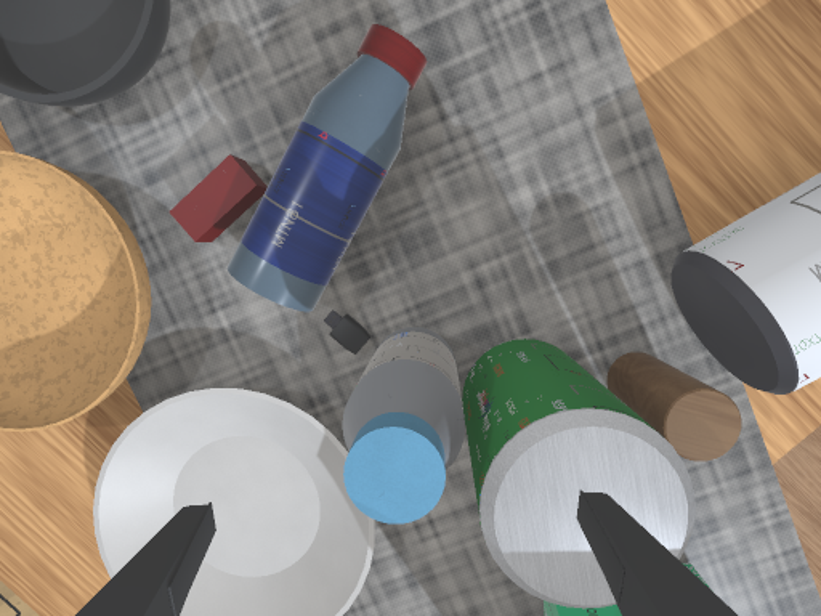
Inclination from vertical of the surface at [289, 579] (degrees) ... 62
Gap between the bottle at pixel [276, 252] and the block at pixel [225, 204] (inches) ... 0.3
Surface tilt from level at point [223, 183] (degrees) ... 0
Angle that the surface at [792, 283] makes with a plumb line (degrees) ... 65
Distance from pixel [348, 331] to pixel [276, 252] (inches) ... 2.4
